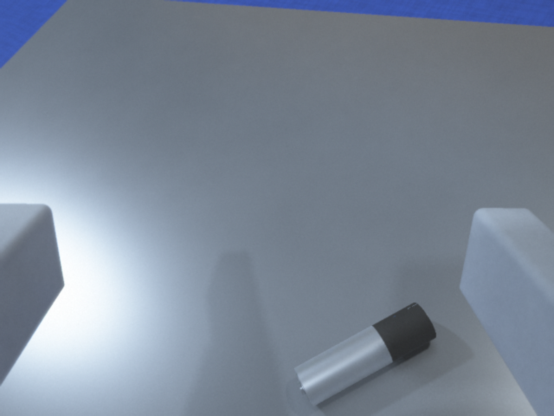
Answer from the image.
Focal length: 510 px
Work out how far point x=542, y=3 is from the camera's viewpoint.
27.8 centimeters
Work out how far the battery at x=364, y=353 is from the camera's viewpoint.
17.6 centimeters
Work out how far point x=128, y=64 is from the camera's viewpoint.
33.1 centimeters
